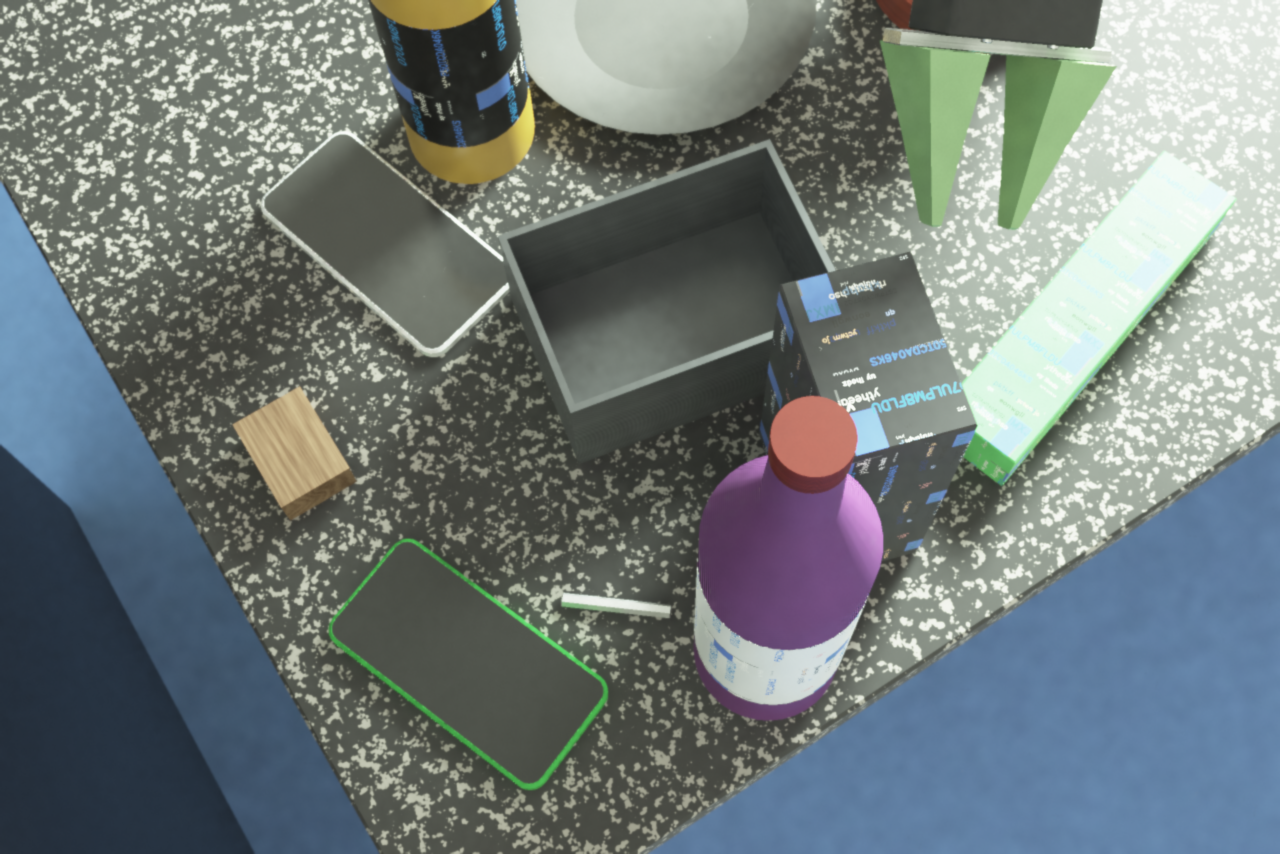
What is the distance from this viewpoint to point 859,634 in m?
0.82

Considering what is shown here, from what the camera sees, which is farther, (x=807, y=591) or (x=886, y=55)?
(x=886, y=55)

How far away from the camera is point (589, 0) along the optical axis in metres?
0.97

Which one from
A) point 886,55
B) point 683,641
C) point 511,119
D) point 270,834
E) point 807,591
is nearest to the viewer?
point 807,591

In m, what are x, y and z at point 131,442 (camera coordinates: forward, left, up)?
(1.863, 0.609, -0.019)

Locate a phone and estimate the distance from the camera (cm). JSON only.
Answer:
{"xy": [469, 663], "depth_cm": 80.6}

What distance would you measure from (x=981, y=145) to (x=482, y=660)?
0.42 meters

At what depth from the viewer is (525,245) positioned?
0.84 meters

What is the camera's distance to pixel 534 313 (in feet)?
2.65

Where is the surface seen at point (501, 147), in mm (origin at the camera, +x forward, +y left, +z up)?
(899, 80, 161)

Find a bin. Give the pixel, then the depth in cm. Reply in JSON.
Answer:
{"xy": [661, 296], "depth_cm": 88.9}

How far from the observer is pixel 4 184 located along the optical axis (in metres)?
0.93

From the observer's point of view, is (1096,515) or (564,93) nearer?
(1096,515)

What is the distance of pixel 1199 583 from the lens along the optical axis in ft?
5.81

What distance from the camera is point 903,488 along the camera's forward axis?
0.72 meters

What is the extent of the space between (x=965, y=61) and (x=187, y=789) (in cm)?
117.7

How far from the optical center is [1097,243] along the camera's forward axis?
859 millimetres

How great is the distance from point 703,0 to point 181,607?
3.617 feet

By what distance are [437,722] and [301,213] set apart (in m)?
0.31
